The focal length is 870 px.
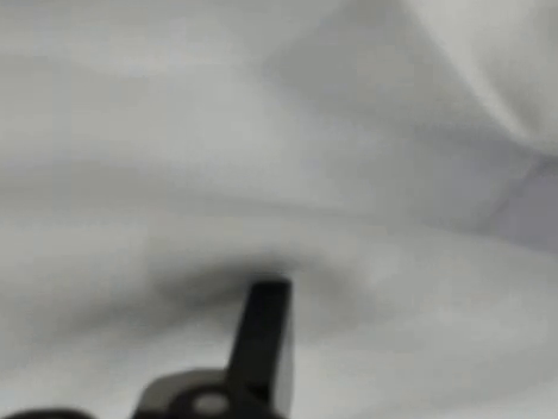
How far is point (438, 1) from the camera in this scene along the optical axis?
0.153 meters

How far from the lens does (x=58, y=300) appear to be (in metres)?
0.166

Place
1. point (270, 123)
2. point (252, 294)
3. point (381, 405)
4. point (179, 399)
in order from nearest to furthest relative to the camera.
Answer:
point (179, 399) → point (252, 294) → point (270, 123) → point (381, 405)

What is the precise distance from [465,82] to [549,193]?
3.4 cm

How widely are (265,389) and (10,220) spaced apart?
6.3 centimetres

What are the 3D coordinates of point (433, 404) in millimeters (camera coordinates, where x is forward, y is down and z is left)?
(189, 43, -34)

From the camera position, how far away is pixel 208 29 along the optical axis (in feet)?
0.523

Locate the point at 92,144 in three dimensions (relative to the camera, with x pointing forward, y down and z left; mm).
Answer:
(163, -12, 33)

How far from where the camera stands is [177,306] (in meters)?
0.168

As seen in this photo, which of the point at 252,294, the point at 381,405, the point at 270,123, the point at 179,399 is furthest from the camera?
the point at 381,405

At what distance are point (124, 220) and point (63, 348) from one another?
0.029 meters

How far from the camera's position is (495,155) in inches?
6.74

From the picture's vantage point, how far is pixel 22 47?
156 mm

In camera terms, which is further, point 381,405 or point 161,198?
point 381,405

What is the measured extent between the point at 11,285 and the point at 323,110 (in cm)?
6.5

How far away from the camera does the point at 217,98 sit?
0.164 m

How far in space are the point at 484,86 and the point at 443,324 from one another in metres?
0.050

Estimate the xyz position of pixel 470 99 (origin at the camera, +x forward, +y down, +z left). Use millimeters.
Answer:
(161, -21, -36)

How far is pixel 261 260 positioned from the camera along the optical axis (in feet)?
0.540

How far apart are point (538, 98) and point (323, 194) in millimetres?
45

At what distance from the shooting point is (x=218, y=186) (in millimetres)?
167

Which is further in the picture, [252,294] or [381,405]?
[381,405]

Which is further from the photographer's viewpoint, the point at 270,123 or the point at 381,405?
the point at 381,405
